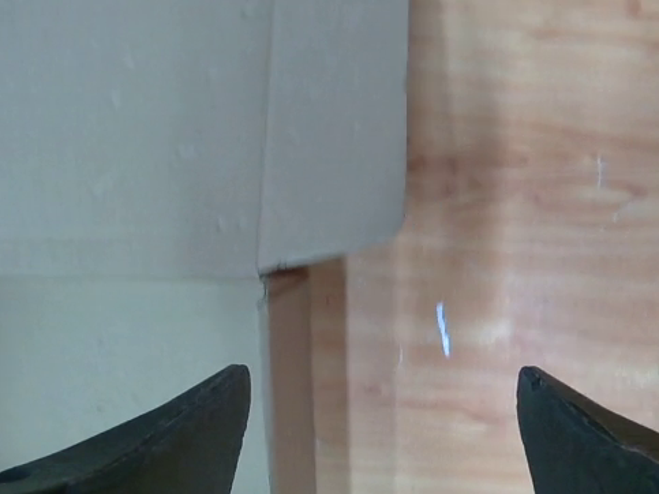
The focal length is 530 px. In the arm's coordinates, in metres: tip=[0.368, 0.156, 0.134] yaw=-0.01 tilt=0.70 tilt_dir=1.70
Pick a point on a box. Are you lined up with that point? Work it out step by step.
Box: pixel (169, 146)
Where the gripper would land if lowered straight down: (400, 307)
Error right in the picture ≈ -0.091 m
Error up in the picture ≈ 0.072 m
Picture right, in the arm's axes = (cos(yaw), sin(yaw)) = (cos(-0.01), sin(-0.01)) = (1.000, -0.010)
Picture up, in the arm's axes = (-sin(yaw), cos(yaw)) = (0.010, 1.000)
Move = error right × picture right + error up × picture up = -0.091 × (1.000, -0.010) + 0.072 × (0.010, 1.000) = (-0.090, 0.073) m
New position = tip + move = (0.368, 0.156) + (-0.090, 0.073) = (0.278, 0.229) m
Length of the move = √((-0.090)² + 0.073²) = 0.116 m
Lined up (within 0.02 m)? 0.116 ≥ 0.02, so no
